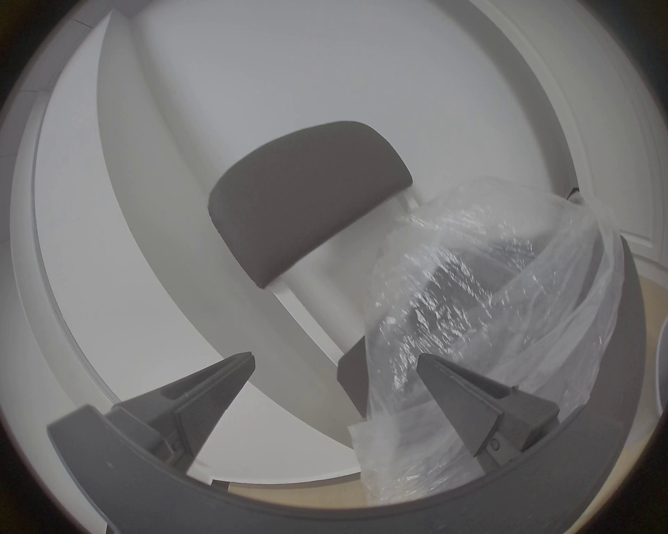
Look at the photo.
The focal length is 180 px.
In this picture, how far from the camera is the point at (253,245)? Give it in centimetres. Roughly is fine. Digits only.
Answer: 24
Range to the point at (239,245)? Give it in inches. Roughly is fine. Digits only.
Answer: 9
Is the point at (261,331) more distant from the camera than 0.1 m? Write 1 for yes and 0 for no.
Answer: 1
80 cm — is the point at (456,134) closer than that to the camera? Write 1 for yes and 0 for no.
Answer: 1
